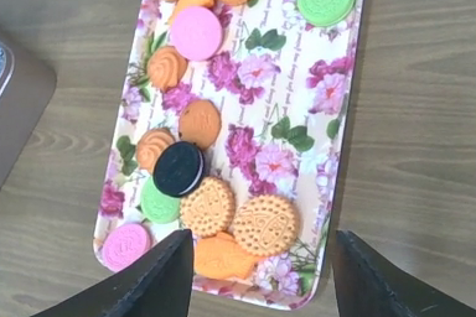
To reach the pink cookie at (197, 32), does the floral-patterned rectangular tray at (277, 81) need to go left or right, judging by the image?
left
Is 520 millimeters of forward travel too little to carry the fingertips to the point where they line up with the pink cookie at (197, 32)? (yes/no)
no
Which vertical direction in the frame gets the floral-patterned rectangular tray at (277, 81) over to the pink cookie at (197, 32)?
up
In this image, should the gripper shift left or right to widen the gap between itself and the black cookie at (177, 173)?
right
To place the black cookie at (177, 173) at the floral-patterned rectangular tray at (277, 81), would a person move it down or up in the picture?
up
